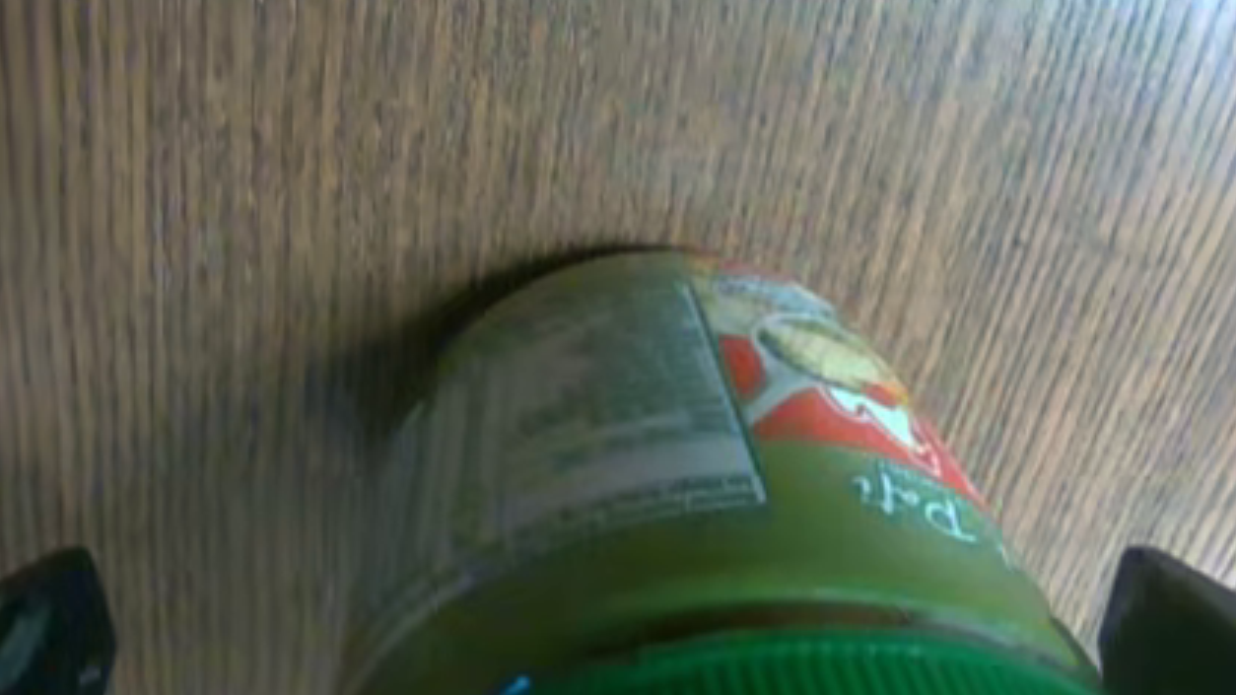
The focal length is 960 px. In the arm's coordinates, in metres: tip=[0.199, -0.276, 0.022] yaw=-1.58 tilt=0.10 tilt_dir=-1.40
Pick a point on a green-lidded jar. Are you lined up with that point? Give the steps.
Green-lidded jar: pixel (684, 548)
Where the gripper would land: (591, 417)
Offset right in the picture ≈ 0.003 m
Offset up in the picture ≈ 0.025 m, ignoring height (the point only appears below the landing spot because of the viewpoint)
Picture right, in the arm's axes = (cos(yaw), sin(yaw)) = (cos(-1.58), sin(-1.58)) = (-0.009, -1.000)
Picture up, in the arm's axes = (-sin(yaw), cos(yaw)) = (1.000, -0.009)
Move = offset right · picture right + offset up · picture up = 0.003 · (-0.009, -1.000) + 0.025 · (1.000, -0.009) = (0.025, -0.003) m
New position = tip + move = (0.199, -0.276) + (0.025, -0.003) = (0.224, -0.279) m
Length of the move = √(0.025² + (-0.003)²) = 0.025 m
Lined up (within 0.02 m)? 0.025 ≥ 0.02, so no
